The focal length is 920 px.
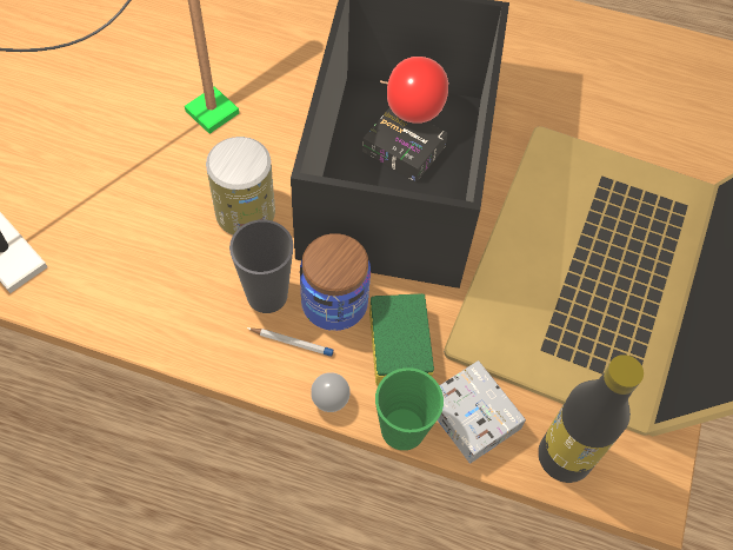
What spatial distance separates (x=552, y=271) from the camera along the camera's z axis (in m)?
1.100

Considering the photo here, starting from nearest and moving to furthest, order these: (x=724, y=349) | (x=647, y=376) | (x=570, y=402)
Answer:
(x=570, y=402), (x=724, y=349), (x=647, y=376)

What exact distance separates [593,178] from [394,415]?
0.407 meters

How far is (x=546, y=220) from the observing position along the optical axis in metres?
1.134

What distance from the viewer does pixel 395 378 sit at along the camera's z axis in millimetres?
956

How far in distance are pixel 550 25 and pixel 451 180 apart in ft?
1.031

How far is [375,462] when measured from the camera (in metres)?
1.759

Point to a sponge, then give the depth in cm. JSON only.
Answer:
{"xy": [400, 333], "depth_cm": 102.4}

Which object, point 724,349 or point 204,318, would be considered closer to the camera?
point 724,349

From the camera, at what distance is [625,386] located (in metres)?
0.794

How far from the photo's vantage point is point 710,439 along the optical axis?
5.933 ft

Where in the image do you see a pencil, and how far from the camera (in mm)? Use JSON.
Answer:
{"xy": [293, 342], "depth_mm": 1046}

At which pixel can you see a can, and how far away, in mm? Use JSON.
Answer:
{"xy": [240, 183], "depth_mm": 1026}

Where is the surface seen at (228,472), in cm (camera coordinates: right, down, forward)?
(-26.0, 37.3, 173.7)

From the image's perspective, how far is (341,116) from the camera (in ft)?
3.980

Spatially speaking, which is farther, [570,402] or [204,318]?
[204,318]

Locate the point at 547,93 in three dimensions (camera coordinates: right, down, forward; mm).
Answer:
(245, -245, 1249)

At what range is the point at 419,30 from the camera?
45.14 inches

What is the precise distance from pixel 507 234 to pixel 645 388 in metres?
0.240

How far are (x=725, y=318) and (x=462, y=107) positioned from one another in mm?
441

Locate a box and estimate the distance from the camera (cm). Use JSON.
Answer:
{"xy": [477, 412], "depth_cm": 98.9}
